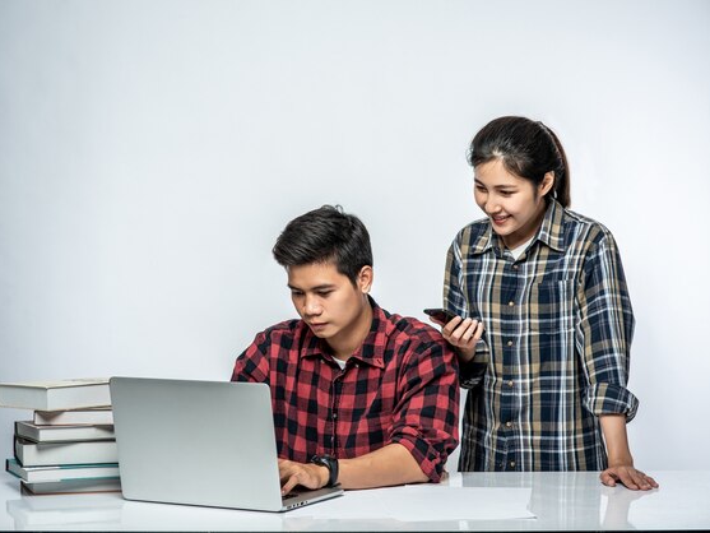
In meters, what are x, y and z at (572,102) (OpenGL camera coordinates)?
(0.78, 0.58, -3.64)

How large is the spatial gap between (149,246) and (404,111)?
1.03 meters

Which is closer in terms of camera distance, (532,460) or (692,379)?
(532,460)

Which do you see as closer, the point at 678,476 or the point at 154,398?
the point at 154,398

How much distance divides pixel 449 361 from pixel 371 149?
164 centimetres

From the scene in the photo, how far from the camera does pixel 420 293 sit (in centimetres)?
355

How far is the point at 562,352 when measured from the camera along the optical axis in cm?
235

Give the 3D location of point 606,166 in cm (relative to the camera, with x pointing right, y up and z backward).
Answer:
(89, 36, -364)

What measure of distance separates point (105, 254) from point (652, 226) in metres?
1.95

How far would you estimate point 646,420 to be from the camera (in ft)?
11.8

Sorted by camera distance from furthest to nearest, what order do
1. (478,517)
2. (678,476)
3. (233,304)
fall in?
(233,304)
(678,476)
(478,517)

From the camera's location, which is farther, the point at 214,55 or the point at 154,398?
the point at 214,55

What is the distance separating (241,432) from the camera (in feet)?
5.46

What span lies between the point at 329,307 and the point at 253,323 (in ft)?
4.99

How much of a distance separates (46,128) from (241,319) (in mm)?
982

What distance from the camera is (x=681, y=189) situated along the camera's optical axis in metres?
3.64

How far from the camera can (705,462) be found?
365 centimetres

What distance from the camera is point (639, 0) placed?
367 centimetres

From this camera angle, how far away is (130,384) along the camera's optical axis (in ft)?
5.70

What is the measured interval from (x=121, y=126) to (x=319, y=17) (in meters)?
0.81

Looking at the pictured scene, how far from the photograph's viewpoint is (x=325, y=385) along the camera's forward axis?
7.20 ft

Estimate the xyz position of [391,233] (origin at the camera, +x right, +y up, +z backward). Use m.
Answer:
(0.13, 0.11, -3.62)

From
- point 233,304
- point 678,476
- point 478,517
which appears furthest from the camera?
point 233,304
